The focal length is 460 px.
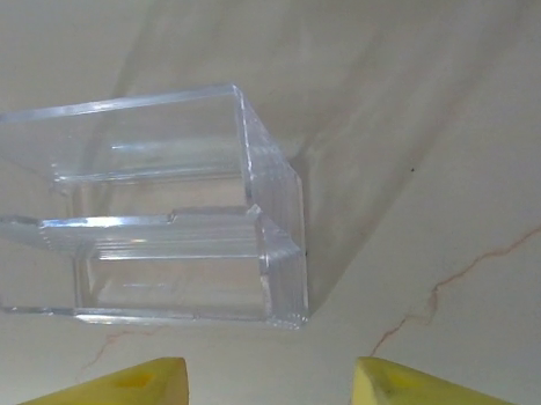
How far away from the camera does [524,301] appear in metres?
0.155

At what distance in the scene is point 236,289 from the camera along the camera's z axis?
0.183 meters

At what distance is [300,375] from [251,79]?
0.117m

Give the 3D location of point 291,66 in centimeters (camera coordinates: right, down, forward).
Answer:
(0.8, -5.1, 17.1)

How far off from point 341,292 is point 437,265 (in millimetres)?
36

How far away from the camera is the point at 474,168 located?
0.157 metres

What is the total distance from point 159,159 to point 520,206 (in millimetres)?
136

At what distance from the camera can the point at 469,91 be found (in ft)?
0.512

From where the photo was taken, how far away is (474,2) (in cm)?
15.4

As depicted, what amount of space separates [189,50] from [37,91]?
0.075m

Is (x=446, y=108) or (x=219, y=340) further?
(x=219, y=340)

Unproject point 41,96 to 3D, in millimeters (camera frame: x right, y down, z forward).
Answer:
(-102, -47, 201)

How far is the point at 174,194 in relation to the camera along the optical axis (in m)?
0.187

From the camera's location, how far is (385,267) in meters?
0.167

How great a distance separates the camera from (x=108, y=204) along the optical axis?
0.640 feet

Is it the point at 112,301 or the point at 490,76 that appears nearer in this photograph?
the point at 490,76

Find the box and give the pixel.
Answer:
(128, 223)

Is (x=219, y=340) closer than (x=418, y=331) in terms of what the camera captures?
No
